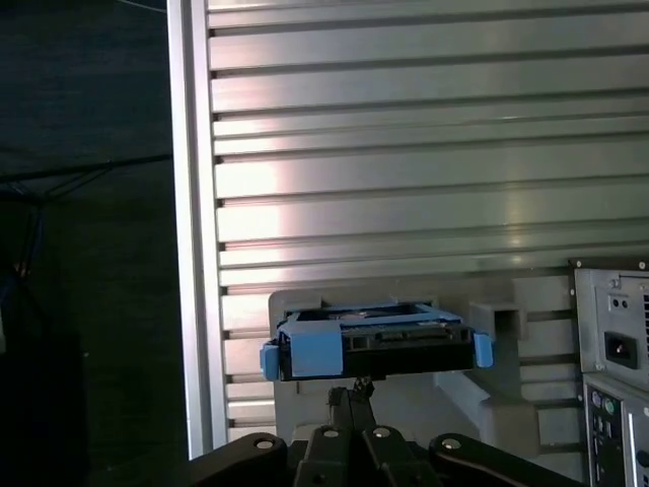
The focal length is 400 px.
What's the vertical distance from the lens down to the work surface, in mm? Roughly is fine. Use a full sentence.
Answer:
The camera is 363 mm above the work surface.
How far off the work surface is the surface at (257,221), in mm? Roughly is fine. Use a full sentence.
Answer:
Measured up from the work surface, the surface at (257,221) is at 0 mm.
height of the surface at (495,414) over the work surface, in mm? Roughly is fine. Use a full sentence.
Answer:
The surface at (495,414) is 145 mm above the work surface.
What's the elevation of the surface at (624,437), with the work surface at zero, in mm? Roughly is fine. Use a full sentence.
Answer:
The surface at (624,437) is 58 mm above the work surface.
